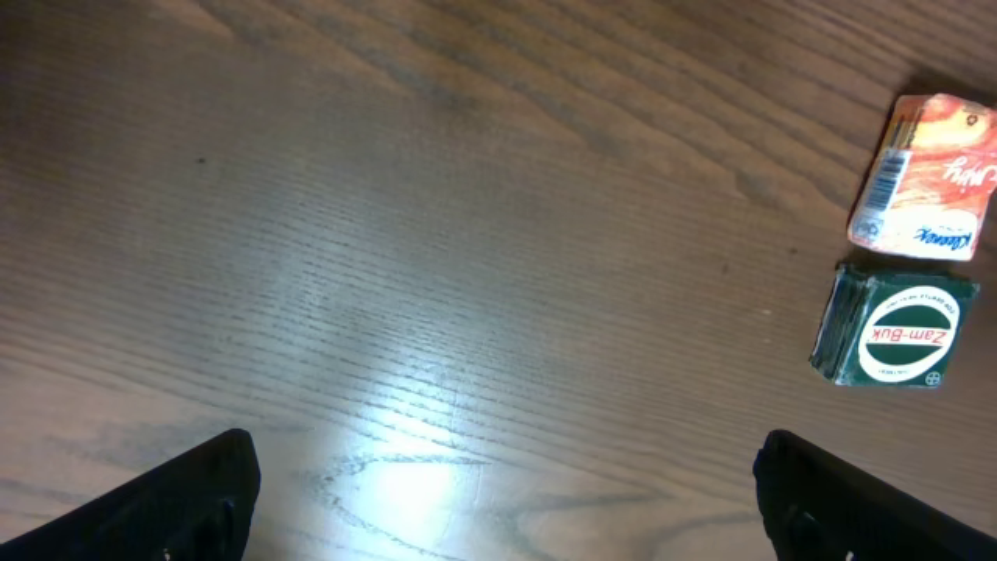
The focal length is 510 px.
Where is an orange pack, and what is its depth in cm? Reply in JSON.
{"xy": [919, 212], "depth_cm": 24.0}
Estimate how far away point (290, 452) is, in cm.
28.0
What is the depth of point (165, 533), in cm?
7.1
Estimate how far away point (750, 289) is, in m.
0.275
